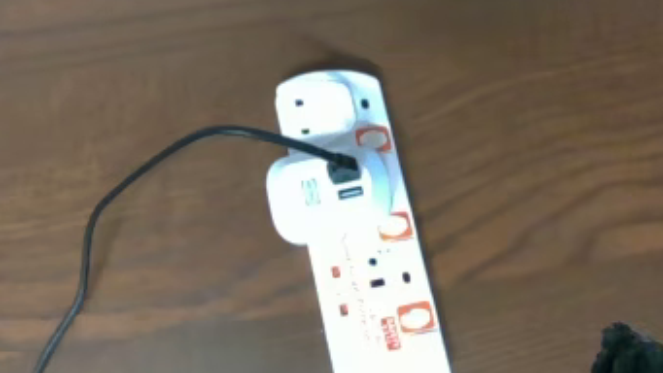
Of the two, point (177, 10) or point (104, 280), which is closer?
point (104, 280)

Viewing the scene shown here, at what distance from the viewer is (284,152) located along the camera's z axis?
41.8cm

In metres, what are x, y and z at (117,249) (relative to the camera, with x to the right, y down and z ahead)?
(-0.142, 0.042, 0.406)

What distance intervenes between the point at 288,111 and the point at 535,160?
162 mm

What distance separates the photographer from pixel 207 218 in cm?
41.1

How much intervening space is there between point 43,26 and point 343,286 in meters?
0.286

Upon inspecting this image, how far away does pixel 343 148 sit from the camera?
0.387 meters

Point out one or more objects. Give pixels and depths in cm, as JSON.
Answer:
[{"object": "white socket", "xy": [366, 261], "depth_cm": 38.0}]

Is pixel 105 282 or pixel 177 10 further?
pixel 177 10

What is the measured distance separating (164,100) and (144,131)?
0.084 ft

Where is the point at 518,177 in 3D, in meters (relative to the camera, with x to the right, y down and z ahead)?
(0.117, -0.006, 0.421)

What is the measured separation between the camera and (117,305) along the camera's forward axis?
39.9cm

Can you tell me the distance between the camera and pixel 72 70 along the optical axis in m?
0.431

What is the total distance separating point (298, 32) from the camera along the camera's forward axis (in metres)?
0.436

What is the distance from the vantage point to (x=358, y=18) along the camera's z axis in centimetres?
43.9

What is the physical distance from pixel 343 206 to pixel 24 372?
0.772 feet

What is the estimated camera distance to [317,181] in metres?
0.357
